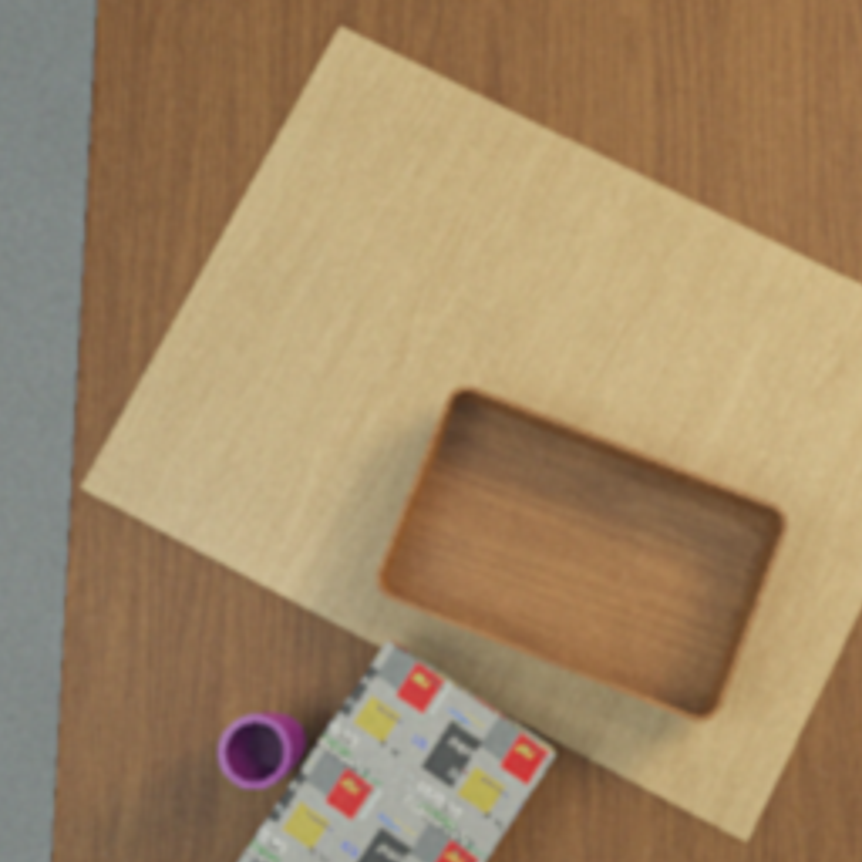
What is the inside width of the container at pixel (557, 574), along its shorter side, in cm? 12
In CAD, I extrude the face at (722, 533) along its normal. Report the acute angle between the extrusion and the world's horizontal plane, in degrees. 90
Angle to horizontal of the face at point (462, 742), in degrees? 0
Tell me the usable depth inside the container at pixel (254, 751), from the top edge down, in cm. 6
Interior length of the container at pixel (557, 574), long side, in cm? 20
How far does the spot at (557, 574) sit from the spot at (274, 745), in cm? 19
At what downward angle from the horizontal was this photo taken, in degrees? 81
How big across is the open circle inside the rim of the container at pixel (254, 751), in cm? 3
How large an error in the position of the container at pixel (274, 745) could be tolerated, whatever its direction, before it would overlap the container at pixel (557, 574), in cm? 9
